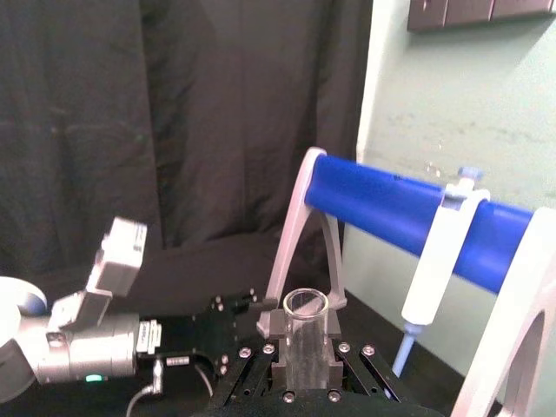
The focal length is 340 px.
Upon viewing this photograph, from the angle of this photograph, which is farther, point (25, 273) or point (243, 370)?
point (25, 273)

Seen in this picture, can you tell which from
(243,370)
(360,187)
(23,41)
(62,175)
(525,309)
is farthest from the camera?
(62,175)

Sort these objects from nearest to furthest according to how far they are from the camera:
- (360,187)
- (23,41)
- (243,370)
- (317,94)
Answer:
(243,370) → (360,187) → (23,41) → (317,94)

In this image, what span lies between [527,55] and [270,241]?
61.8 cm

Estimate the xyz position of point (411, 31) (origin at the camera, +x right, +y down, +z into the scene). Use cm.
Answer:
(29.9, -39.6, 75.6)

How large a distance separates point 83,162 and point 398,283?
2.690ft

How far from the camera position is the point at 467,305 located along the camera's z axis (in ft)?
2.502

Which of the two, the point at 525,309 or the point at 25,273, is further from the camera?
the point at 25,273

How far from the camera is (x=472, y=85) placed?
0.669 metres

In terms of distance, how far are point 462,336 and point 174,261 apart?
2.224 ft

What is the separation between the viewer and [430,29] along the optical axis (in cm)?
69.4

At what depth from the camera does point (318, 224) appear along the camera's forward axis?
95.3 cm

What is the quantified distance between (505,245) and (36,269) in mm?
761

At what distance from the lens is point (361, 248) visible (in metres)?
1.041

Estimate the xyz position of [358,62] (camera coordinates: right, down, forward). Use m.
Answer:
(0.192, -0.347, 0.806)

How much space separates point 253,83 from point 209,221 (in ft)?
1.066

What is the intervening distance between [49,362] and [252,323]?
306 millimetres

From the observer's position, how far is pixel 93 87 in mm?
598

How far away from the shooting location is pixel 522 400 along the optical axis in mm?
357

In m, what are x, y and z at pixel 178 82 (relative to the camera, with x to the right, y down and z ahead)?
(-0.192, -0.246, 0.663)

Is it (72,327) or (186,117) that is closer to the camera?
(72,327)

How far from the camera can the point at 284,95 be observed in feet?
2.532

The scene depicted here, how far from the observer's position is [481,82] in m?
0.654
